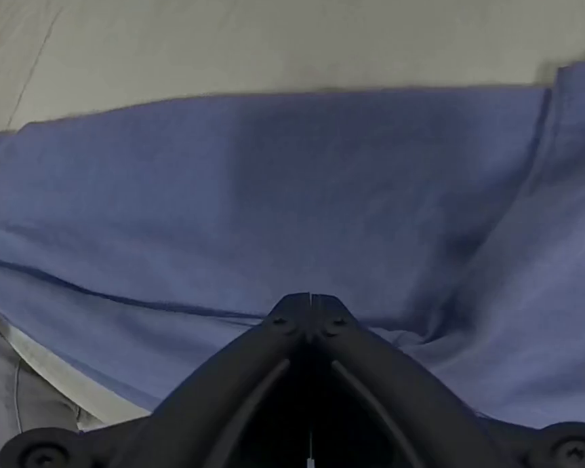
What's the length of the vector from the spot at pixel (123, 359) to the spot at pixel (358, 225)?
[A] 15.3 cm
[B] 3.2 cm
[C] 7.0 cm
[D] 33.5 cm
A
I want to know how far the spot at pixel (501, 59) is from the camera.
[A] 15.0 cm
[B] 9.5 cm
A
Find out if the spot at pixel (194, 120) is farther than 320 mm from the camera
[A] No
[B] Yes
A
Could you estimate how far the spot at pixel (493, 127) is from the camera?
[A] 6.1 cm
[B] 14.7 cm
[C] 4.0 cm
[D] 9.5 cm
B
